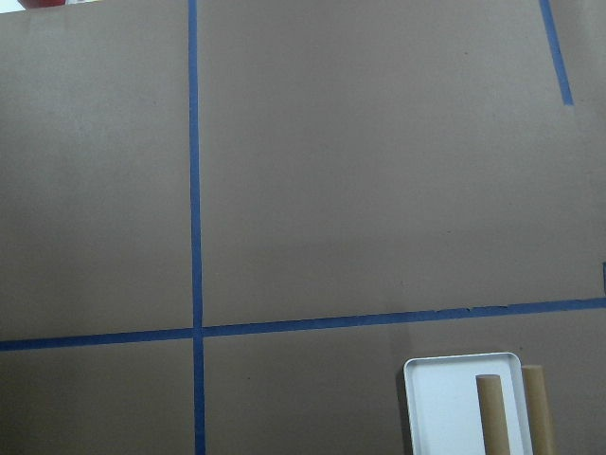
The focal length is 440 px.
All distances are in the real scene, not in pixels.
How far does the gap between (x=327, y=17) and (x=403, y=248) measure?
0.281 meters

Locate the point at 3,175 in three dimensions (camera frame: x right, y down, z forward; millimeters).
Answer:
(-336, -61, 491)

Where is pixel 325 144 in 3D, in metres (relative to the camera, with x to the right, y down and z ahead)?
(0.023, -0.092, 0.473)

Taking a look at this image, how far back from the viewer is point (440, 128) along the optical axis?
1.536 ft

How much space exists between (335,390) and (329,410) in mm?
20

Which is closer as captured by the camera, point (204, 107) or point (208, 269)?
point (208, 269)

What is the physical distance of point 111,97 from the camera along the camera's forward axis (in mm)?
503

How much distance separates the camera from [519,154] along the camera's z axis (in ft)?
1.497

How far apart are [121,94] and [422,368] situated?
438mm

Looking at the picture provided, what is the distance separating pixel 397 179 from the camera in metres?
0.459

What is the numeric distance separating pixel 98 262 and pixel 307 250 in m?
0.219

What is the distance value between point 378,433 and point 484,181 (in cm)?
26.9

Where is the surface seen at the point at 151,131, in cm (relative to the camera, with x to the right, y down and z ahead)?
(-16.9, -11.0, 49.0)

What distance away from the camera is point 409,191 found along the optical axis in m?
0.456

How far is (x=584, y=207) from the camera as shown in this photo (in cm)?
44.0

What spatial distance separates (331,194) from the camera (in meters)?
0.461

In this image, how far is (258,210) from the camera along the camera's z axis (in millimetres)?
462

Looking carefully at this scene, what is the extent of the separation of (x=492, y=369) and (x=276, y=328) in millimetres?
207

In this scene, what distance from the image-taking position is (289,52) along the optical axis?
0.500 m

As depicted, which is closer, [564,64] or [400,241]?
[400,241]

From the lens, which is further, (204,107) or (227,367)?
(204,107)
